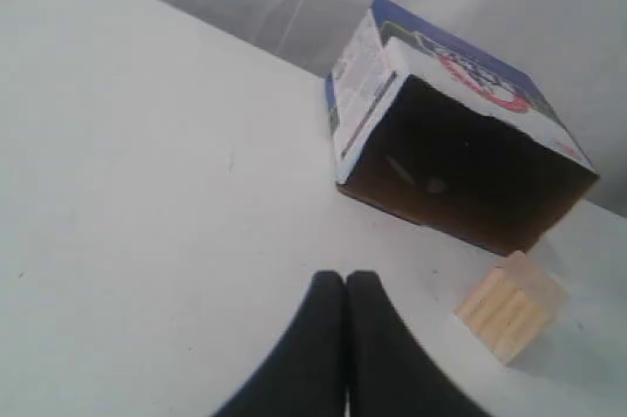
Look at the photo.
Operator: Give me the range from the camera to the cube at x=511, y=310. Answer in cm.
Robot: 47.1 centimeters
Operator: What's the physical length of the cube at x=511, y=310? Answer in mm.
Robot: 83 millimeters
